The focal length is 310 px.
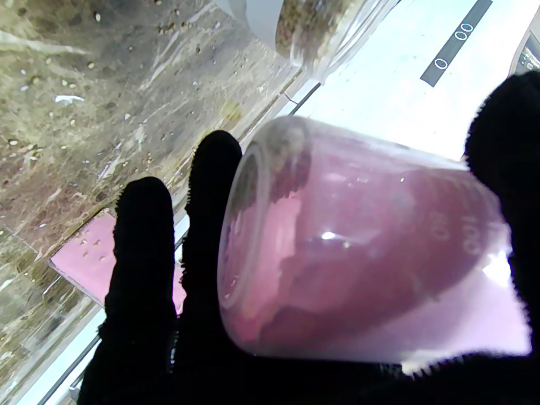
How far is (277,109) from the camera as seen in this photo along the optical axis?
580 millimetres

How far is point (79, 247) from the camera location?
0.237 m

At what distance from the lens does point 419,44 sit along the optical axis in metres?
0.669

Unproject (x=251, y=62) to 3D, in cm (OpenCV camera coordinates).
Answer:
(-1.8, -13.9, 30.5)

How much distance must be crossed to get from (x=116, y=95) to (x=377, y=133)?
52.7cm

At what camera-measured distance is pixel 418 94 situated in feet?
2.058

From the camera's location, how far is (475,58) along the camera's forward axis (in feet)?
2.175

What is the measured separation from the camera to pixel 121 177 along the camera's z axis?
241 mm

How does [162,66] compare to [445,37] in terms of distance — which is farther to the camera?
[445,37]

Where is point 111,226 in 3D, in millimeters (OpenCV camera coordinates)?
(-123, 19, 249)

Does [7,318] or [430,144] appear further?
[430,144]

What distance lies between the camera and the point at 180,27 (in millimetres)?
178

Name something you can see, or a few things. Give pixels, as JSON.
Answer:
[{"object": "cup", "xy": [356, 252]}]

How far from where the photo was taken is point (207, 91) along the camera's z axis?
267mm

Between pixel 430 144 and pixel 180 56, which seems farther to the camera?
pixel 430 144

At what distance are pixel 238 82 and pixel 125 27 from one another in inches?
7.03

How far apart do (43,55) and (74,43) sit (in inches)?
0.52

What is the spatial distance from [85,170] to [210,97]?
129 millimetres
